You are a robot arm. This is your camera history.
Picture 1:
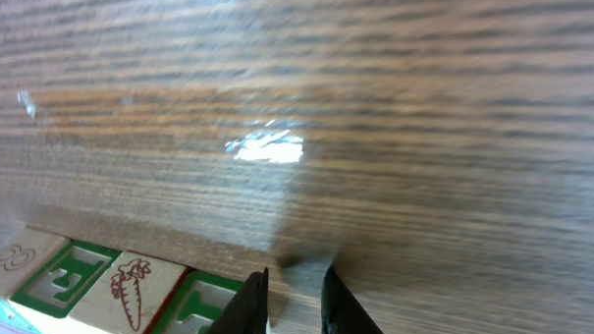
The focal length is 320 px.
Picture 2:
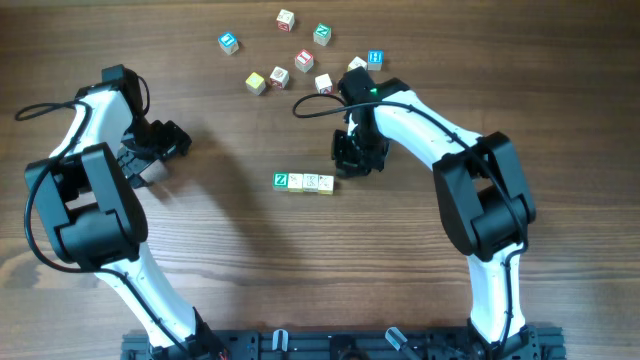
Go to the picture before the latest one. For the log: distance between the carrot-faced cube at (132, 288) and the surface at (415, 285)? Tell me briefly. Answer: approx 9.4 centimetres
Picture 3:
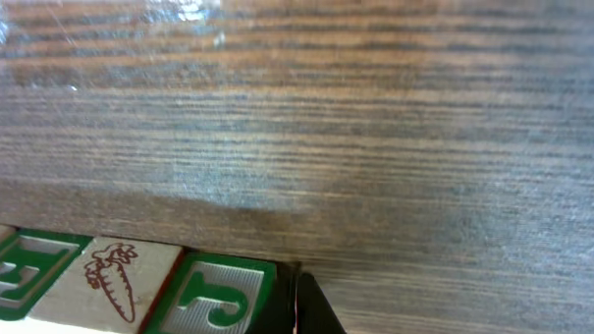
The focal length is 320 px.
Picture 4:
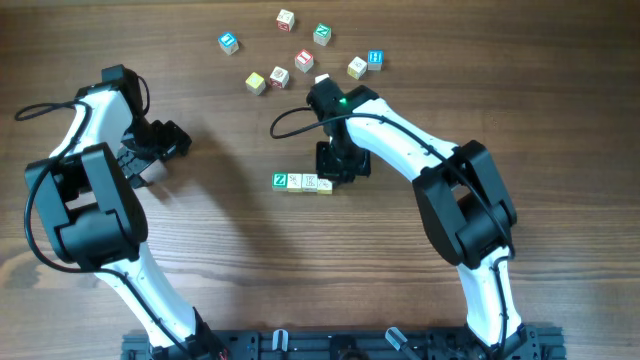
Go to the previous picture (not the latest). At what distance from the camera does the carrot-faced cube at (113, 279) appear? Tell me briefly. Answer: About 8.8 centimetres from the camera.
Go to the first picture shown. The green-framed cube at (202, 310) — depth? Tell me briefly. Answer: 10.1 centimetres from the camera.
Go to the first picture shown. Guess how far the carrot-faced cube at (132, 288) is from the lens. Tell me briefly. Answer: Estimated at 11.0 centimetres.
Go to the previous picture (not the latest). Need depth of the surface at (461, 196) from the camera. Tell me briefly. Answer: 7.5 centimetres or so.
